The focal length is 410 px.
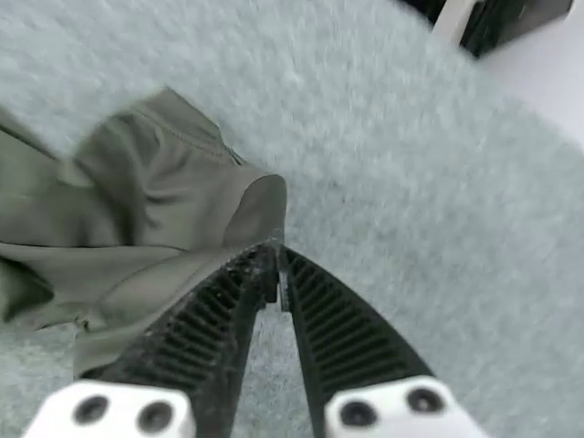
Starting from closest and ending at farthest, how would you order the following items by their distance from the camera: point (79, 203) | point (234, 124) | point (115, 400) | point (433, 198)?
point (115, 400)
point (79, 203)
point (234, 124)
point (433, 198)

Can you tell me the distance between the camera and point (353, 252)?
1.043 feet

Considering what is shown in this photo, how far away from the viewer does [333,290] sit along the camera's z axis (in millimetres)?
113

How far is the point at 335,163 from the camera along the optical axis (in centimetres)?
31.6

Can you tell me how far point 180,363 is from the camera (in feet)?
0.286

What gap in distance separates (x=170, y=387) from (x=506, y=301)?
1.160 ft

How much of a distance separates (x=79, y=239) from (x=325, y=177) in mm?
171

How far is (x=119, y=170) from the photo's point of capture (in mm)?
254

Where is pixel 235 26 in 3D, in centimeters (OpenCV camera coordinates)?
(-3.7, -13.4, 29.8)

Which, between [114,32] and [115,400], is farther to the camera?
[114,32]

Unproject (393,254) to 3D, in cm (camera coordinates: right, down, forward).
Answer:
(8.4, 3.3, 32.9)

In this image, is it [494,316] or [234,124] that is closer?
[234,124]

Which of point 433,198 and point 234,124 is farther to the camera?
point 433,198

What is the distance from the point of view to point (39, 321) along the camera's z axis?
9.70 inches

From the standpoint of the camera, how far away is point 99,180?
0.251 meters

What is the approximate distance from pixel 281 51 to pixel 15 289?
9.18 inches

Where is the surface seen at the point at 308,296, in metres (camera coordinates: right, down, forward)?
(0.006, 0.023, 0.114)

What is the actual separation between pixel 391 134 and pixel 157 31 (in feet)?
0.617

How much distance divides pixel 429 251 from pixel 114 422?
12.01 inches

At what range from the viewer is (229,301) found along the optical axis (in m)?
0.109

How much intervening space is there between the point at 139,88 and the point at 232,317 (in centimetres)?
22.2

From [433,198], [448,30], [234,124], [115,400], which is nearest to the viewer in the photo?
[115,400]

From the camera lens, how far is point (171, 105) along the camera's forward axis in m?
0.274
